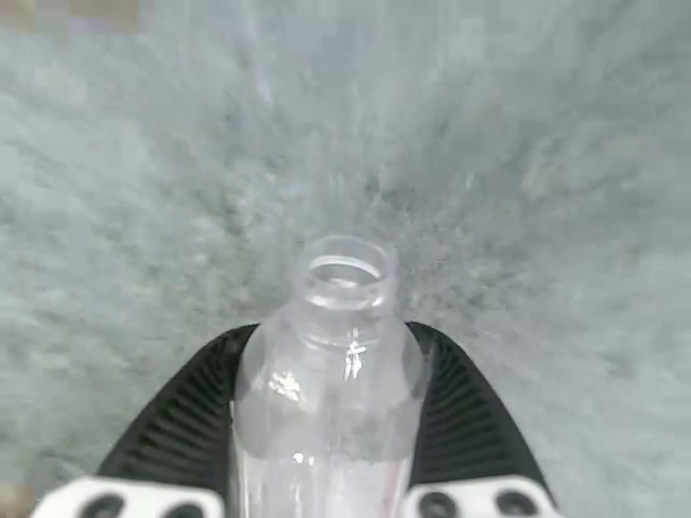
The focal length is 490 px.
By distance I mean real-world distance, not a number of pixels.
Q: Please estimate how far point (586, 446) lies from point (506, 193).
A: 12.8 cm.
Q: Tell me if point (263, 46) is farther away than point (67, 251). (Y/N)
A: N.
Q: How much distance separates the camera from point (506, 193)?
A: 16.8 cm.
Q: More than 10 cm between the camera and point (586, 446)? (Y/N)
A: Y.
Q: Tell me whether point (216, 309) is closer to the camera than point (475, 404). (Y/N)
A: N.
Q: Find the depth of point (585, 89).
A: 15.4 cm.
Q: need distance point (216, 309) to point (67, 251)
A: 5.6 cm.
